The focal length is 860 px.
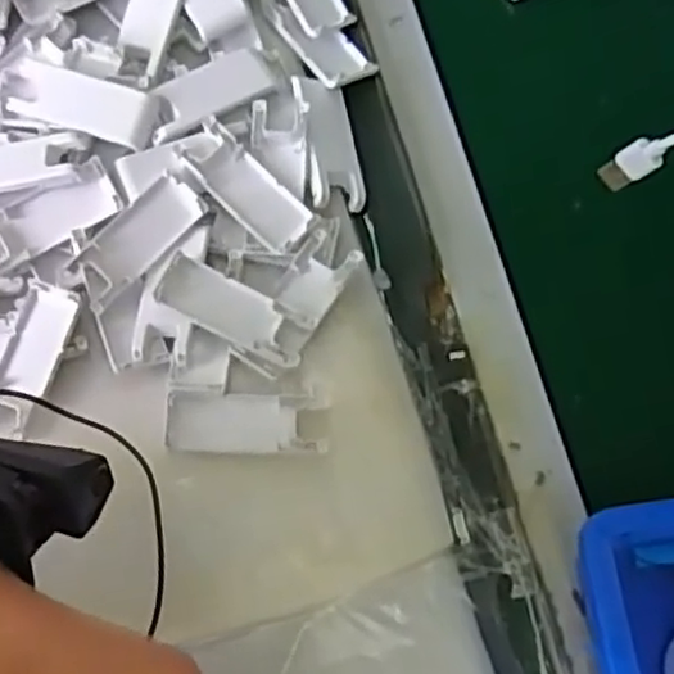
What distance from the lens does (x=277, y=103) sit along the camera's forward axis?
63.6 centimetres

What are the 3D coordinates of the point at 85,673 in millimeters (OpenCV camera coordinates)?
(-88, 117, 282)

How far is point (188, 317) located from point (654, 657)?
354 mm

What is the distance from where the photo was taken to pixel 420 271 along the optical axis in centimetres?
60.2

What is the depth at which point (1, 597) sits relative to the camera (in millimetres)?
292

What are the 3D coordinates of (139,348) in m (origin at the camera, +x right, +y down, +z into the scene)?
(-0.130, 0.009, 0.555)

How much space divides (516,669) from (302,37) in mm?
456

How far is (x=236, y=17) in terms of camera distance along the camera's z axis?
641 millimetres

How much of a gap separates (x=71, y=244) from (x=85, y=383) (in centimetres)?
9.6

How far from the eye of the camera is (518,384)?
59.2 cm

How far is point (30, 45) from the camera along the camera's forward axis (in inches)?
24.38

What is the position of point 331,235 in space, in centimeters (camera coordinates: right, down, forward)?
(-0.6, -6.7, 59.8)

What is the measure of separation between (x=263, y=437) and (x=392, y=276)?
0.485ft

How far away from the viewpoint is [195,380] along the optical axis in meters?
0.55

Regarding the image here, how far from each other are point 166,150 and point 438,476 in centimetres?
28.1

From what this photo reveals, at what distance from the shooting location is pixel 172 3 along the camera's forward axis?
0.64 meters

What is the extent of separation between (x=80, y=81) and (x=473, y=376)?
33.6cm

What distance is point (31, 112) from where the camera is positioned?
1.947 ft
